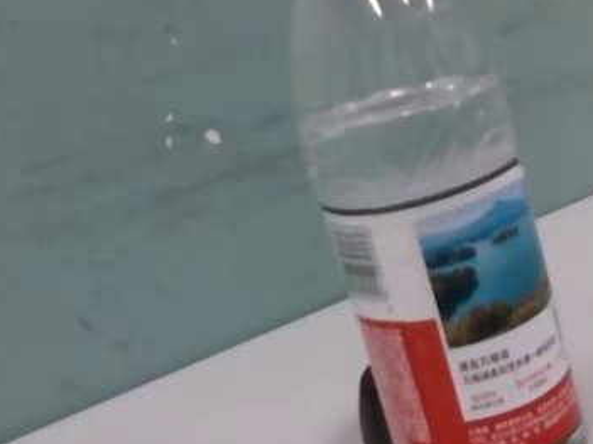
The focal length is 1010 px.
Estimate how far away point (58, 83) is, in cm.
55.2
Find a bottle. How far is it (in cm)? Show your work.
Pixel: (402, 120)
Edge pixels: (328, 227), (522, 179)
Size in pixels = sqrt((522 - 328)^2 + (227 - 179)^2) = 200 px
Actual size: about 5.9 cm
Distance from the camera = focal length * actual size / size in pixels = 1010 * 5.9 / 200 = 29.8 cm
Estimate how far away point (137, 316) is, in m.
0.59
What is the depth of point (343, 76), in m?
0.30
